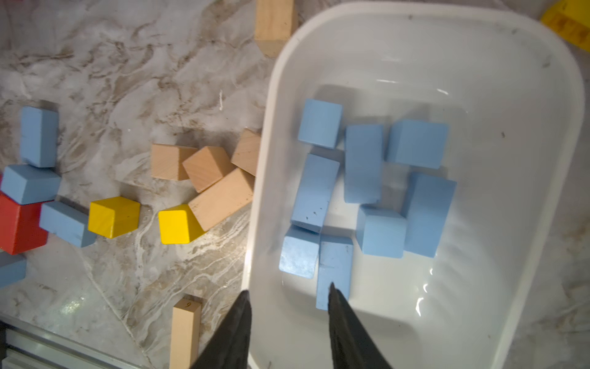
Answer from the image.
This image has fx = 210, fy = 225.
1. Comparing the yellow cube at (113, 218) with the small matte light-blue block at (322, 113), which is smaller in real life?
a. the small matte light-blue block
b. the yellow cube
a.
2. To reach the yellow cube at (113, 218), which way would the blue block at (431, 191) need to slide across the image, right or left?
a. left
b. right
a.
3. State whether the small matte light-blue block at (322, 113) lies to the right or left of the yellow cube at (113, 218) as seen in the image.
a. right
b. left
a.
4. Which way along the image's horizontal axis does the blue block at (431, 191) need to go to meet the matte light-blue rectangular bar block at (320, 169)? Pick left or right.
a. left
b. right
a.
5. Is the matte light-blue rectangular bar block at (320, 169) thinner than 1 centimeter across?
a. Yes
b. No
b.
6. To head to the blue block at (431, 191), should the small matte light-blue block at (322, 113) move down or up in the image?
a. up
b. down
b.
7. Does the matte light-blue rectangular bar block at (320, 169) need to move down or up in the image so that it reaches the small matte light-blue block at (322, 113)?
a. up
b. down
a.
